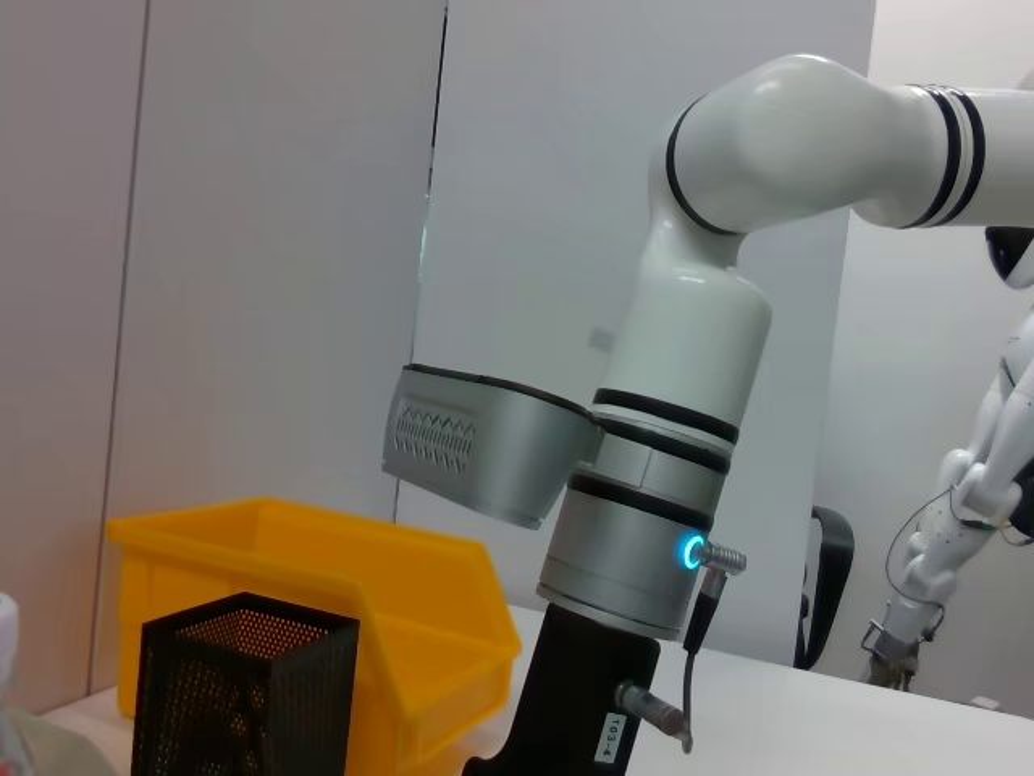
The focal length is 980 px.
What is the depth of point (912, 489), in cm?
236.5
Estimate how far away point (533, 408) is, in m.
0.35
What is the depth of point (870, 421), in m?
2.39
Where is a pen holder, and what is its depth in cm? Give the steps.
Pixel: (243, 687)
Endpoints: (138, 684), (353, 684)
Span in the image = 353 - 138 = 215 px
Physical span ~ 9.6 cm
Distance = focal length * physical span / span in the image = 980 * 9.6 / 215 = 43.8 cm
